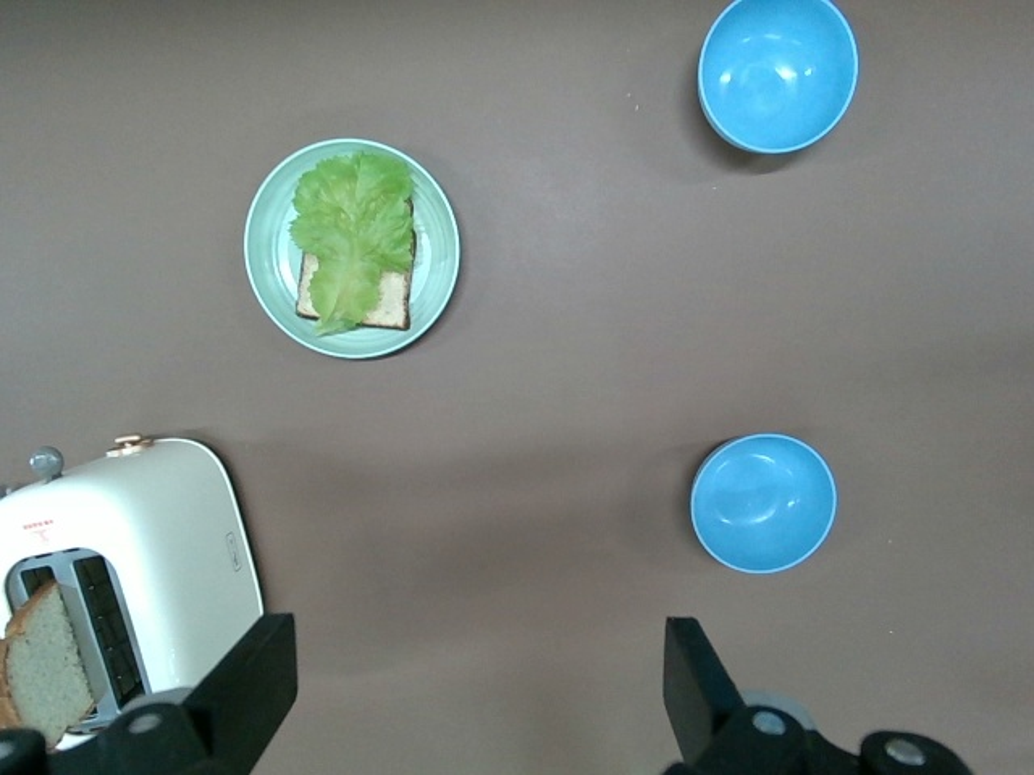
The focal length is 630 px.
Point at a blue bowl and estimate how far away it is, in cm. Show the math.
Location: (777, 76)
Opposite edges: (698, 76), (857, 76)
Span in pixels = 857 - 698 = 159 px
Real span ≈ 13.1 cm
Distance from the camera = focal length × real span / span in pixels = 630 × 13.1 / 159 = 51.9 cm
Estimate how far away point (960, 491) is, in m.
0.621
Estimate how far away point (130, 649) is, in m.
0.512
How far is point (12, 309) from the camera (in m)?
0.604
